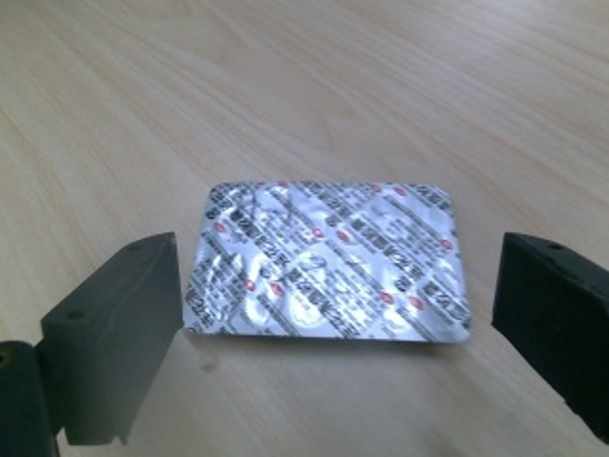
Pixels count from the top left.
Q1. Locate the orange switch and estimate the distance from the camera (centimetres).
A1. I can't tell, because I don't see any orange switch.

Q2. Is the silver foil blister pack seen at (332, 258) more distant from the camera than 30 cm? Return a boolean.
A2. false

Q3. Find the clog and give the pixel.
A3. I can't find the clog in this picture.

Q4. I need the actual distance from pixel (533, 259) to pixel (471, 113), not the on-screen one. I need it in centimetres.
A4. about 11.7 cm

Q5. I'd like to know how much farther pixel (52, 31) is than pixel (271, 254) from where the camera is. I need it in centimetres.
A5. about 10.3 cm

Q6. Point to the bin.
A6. I can't spot any bin.

